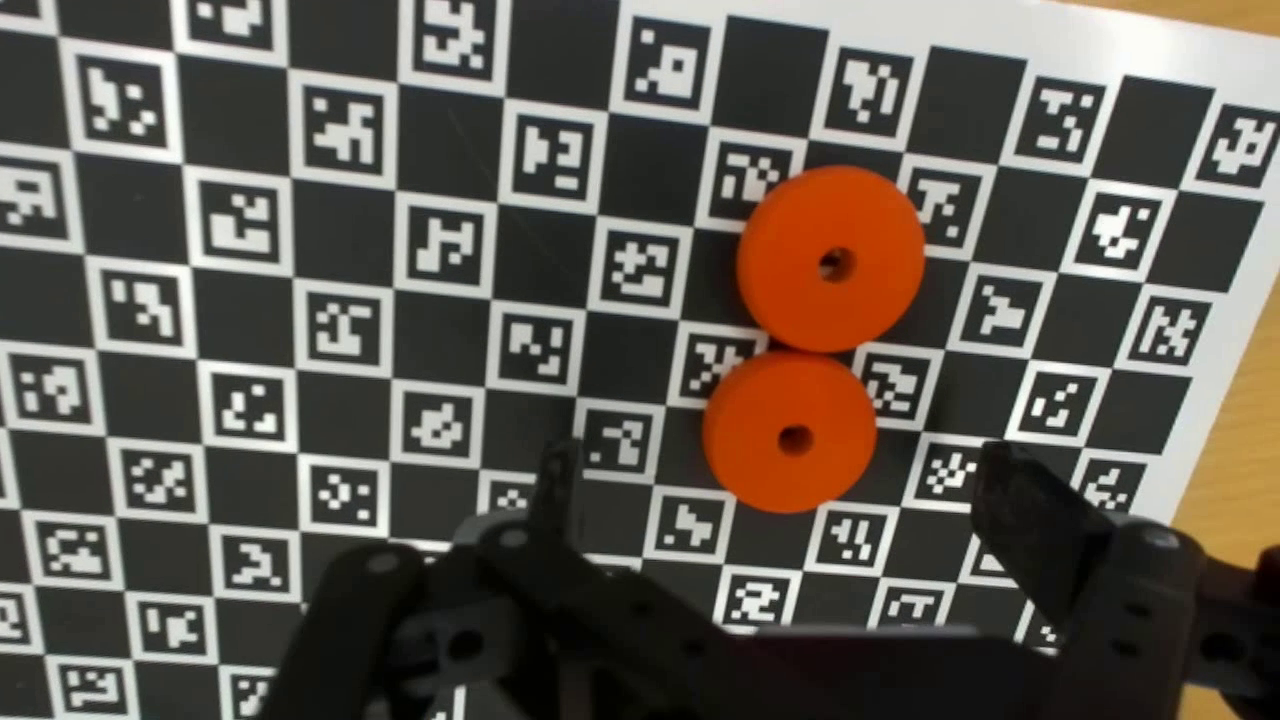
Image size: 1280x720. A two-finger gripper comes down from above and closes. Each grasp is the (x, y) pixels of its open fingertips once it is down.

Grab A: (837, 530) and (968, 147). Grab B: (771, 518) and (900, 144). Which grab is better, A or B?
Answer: B

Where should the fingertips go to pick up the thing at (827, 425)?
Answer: [[677, 328], [923, 352]]

